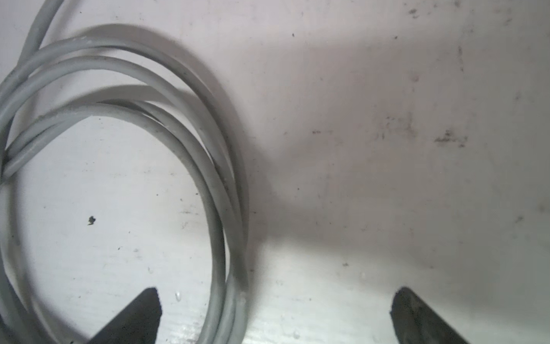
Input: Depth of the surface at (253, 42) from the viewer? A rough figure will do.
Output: Roughly 0.13 meters from the viewpoint.
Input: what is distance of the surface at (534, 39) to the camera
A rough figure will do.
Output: About 0.10 meters.
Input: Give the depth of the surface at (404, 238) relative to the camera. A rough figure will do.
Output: Its depth is about 0.12 meters.
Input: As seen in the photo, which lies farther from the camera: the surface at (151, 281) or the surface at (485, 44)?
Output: The surface at (151, 281) is further.
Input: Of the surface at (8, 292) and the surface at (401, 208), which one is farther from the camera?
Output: The surface at (8, 292), I'd say.
